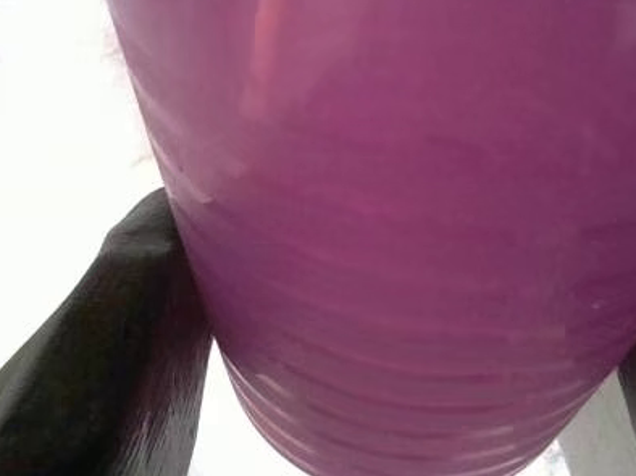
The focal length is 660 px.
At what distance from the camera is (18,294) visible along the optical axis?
25.68 inches

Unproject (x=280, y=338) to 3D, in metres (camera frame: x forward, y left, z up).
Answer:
(0.069, 0.004, -0.010)

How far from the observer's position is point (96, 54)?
0.63m

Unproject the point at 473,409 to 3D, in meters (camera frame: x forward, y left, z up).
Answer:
(0.072, -0.017, -0.019)

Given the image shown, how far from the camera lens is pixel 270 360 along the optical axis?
0.243ft

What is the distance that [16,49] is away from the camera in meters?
0.64

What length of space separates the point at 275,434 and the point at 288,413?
1.2cm

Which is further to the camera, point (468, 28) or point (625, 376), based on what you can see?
point (625, 376)

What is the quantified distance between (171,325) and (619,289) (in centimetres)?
4.6

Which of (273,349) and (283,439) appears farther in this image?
(283,439)

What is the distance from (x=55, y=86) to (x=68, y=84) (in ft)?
0.04

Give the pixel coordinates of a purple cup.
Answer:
[470,129]

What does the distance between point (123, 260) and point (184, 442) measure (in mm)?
23

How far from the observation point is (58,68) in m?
0.64

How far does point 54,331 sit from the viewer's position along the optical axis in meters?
0.07

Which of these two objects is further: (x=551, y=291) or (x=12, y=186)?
(x=12, y=186)

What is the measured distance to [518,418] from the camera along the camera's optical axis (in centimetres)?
7.6

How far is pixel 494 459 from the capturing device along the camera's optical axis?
8.6 centimetres
